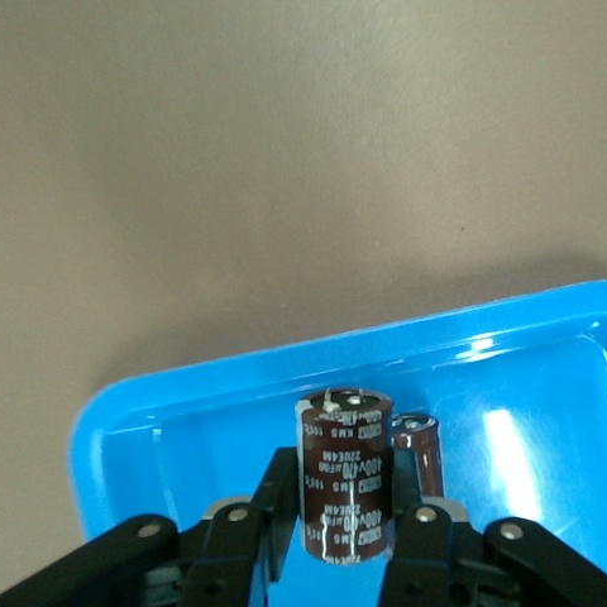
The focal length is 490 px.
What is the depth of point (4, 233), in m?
0.236
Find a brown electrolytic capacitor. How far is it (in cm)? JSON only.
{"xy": [414, 429], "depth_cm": 20.4}
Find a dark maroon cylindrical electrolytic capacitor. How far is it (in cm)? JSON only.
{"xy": [343, 423], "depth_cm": 13.8}
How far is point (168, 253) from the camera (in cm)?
23.1
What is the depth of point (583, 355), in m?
0.221
